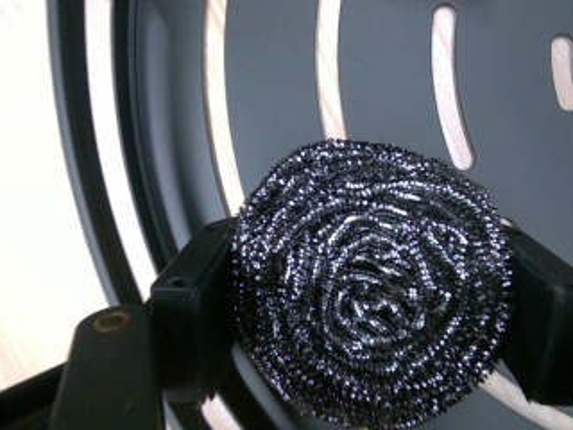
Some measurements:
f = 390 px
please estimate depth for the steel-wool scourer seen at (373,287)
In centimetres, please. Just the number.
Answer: 6.1
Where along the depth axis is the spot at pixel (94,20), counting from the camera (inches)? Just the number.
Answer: 5.9
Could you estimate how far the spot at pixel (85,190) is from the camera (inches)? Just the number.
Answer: 5.9
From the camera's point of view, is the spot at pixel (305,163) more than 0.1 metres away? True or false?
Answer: False.
